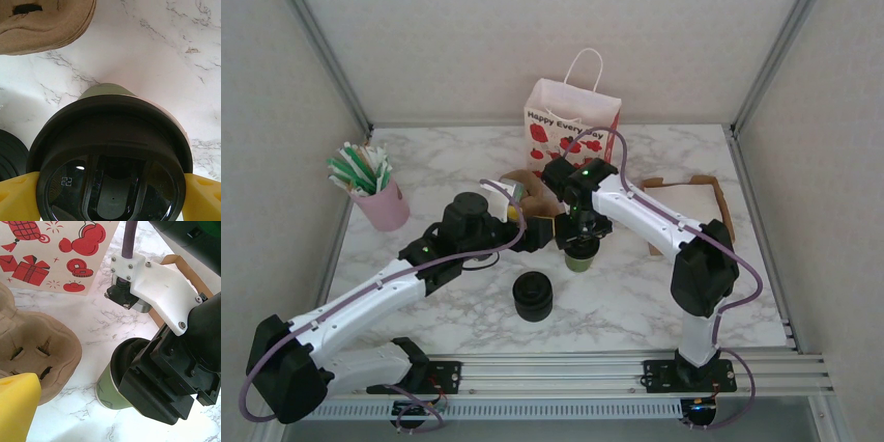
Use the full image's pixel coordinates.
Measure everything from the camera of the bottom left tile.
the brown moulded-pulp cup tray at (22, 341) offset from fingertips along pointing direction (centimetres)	14.1
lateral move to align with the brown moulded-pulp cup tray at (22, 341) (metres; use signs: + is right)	-0.154
